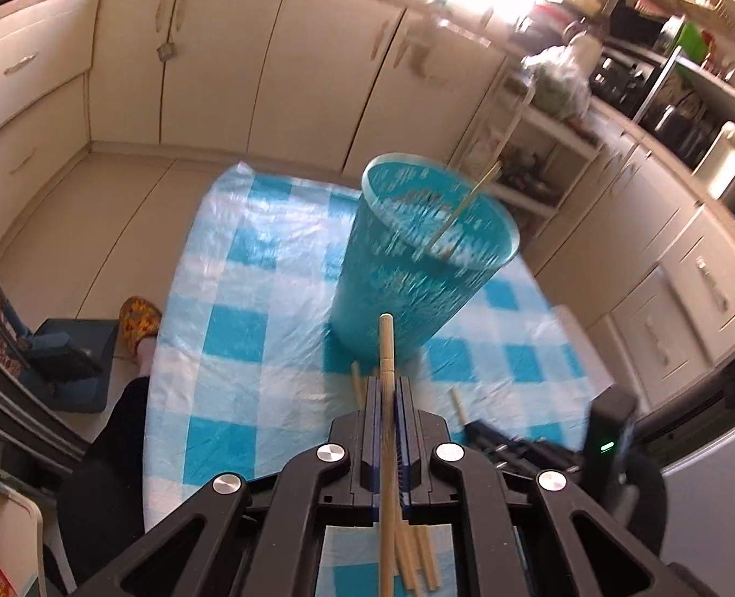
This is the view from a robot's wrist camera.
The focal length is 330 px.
The extra depth of point (637, 181) over point (243, 441) is 482 millimetres.
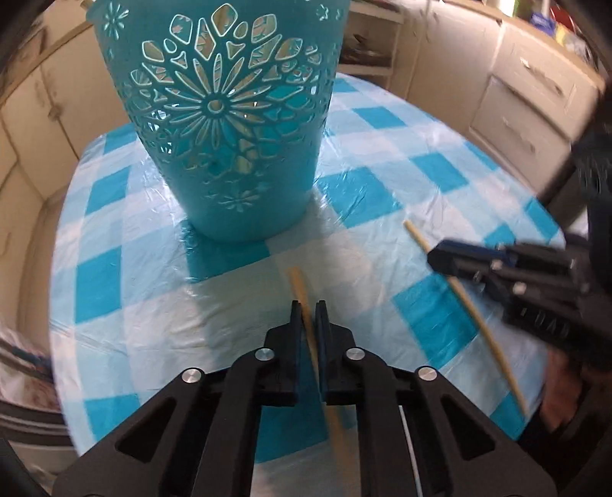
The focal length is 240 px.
The extra depth of point (423, 191) over point (220, 251) is 42 millimetres.
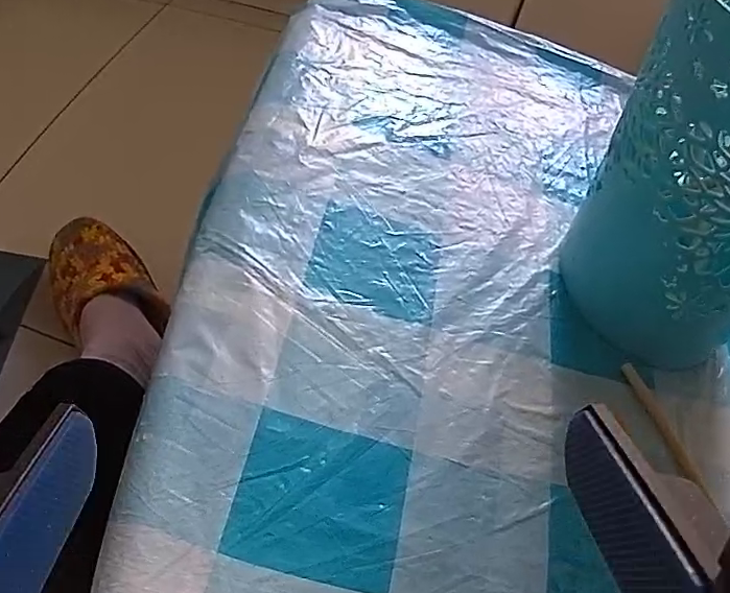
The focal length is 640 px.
The extra depth of point (31, 128) over point (116, 352) is 305 millimetres.
